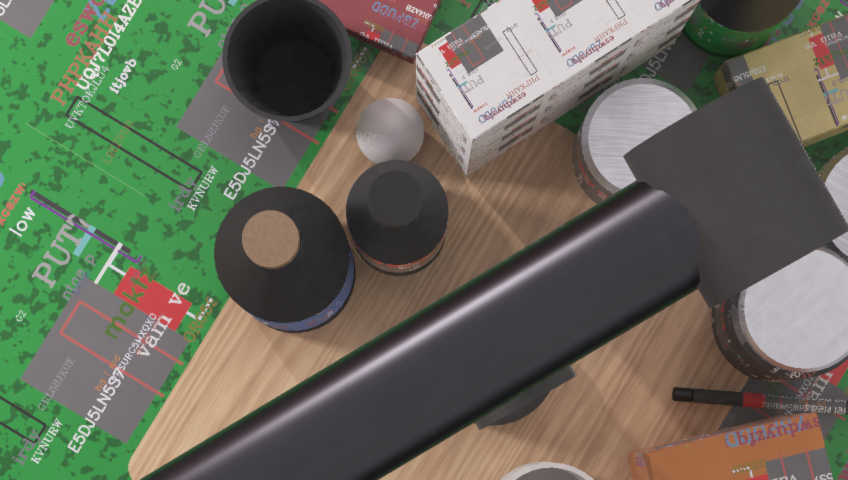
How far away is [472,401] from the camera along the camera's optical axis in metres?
1.109

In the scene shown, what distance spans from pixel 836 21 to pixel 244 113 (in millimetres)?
375

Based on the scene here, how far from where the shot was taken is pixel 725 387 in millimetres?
1810

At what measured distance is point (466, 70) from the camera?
1607mm

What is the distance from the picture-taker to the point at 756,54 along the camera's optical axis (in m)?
1.746

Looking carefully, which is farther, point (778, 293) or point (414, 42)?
point (414, 42)

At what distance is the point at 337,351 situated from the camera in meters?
1.811

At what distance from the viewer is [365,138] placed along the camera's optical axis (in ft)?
5.856

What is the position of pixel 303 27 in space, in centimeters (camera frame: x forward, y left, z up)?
(178.7, 7.5, 13.2)

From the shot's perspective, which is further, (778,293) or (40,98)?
(40,98)

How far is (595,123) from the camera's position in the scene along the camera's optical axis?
5.613 ft

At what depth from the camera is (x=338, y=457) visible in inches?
43.65

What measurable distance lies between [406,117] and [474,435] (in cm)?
20.5

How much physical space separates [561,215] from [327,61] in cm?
17.7

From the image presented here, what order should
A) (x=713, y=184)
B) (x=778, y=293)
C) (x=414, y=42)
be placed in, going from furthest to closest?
(x=414, y=42) → (x=778, y=293) → (x=713, y=184)

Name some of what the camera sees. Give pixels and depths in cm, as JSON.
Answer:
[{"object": "jar", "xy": [788, 321], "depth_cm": 166.9}]

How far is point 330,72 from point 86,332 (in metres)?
0.225

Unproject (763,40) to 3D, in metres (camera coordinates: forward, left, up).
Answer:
(1.778, -0.210, 0.123)
